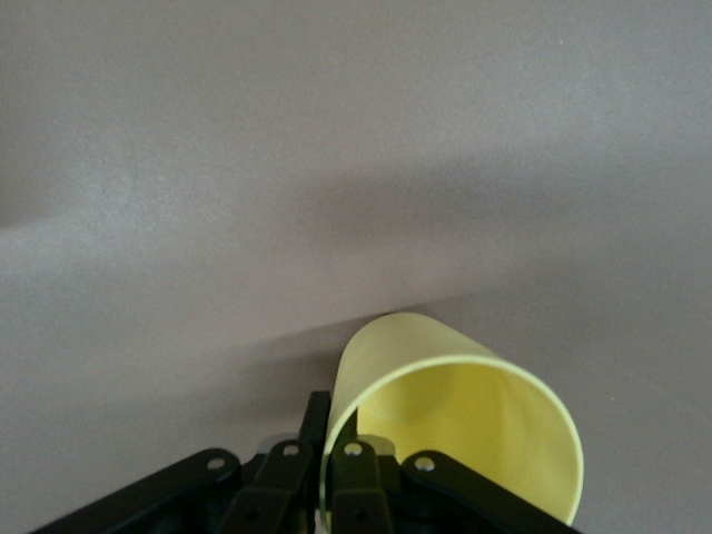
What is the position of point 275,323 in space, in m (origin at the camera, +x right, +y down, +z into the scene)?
(-0.037, 0.023, 0.191)

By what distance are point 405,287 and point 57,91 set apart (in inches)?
6.36

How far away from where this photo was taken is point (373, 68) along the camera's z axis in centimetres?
17.9

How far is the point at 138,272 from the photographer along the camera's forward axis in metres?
0.181

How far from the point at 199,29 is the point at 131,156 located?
5.7 cm

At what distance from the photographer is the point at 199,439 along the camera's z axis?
0.639ft

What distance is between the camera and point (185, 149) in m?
0.176

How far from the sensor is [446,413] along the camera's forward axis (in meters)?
0.195

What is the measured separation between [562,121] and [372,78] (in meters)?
0.087

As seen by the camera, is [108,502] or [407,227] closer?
[108,502]

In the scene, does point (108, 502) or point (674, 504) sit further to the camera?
point (674, 504)

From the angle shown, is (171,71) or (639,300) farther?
(639,300)

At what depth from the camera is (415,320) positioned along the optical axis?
0.592 feet

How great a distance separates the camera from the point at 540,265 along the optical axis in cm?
20.0

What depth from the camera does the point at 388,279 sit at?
0.193m

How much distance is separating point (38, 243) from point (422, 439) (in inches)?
7.19

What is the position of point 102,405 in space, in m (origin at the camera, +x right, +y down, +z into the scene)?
(-0.113, 0.059, 0.188)

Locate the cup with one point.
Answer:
[445, 412]
